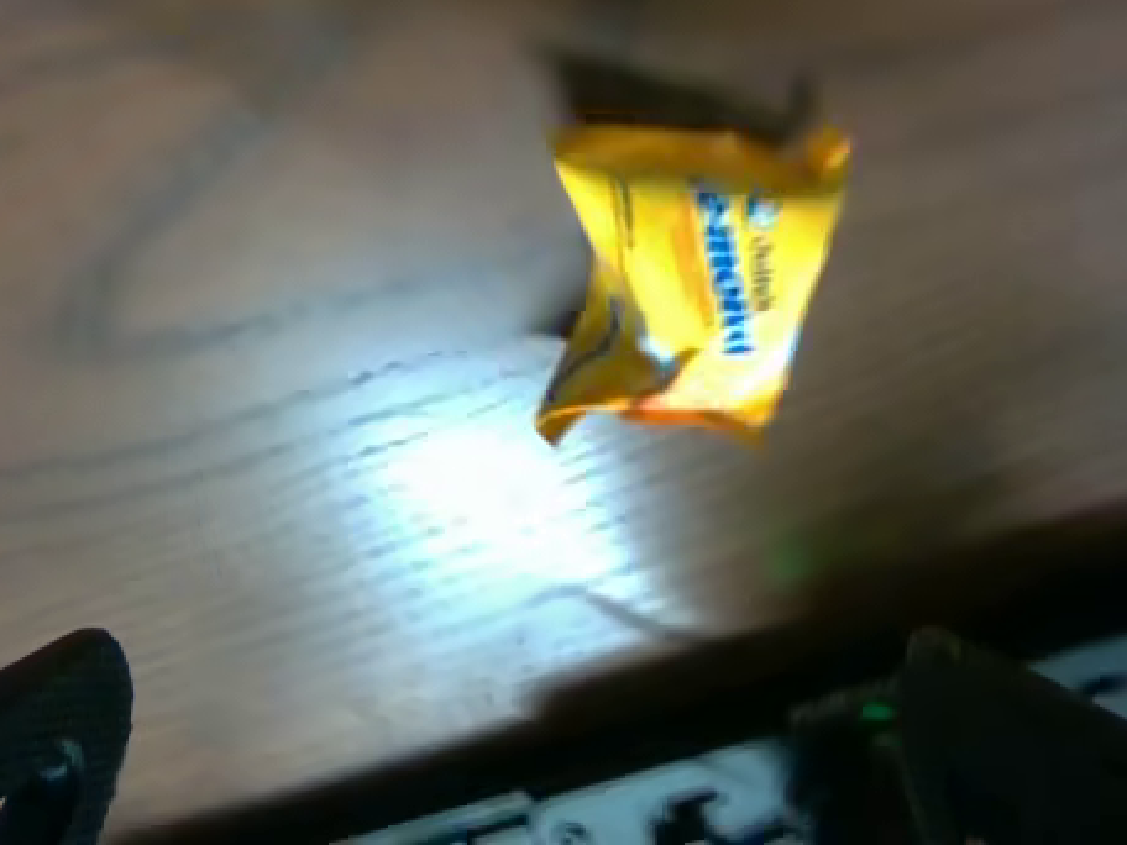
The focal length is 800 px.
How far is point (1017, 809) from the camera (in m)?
0.078
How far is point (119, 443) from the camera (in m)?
0.207
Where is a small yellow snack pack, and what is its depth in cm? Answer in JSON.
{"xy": [690, 277], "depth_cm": 15.8}
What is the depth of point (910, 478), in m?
0.215
